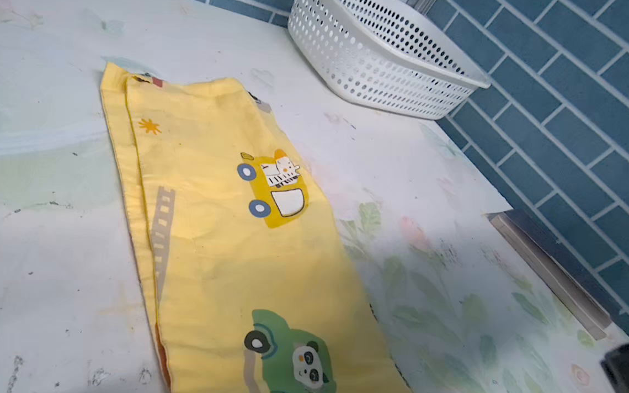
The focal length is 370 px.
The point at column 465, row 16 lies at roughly 80.4 cm from the camera.
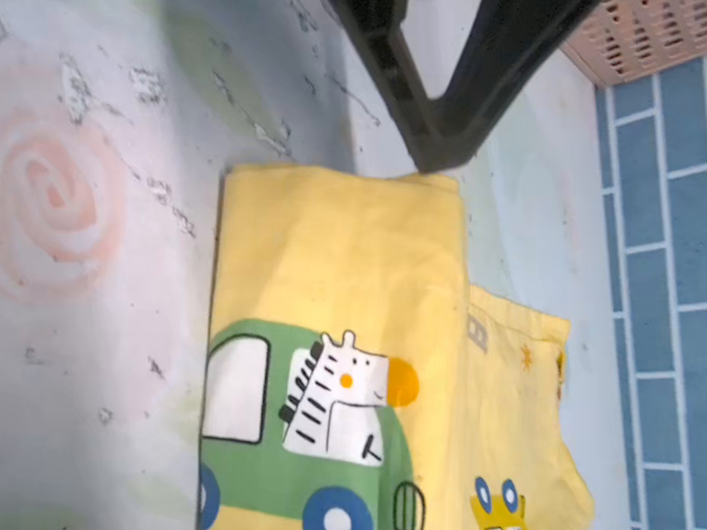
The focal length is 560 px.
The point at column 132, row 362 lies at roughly 14.4 cm from the camera.
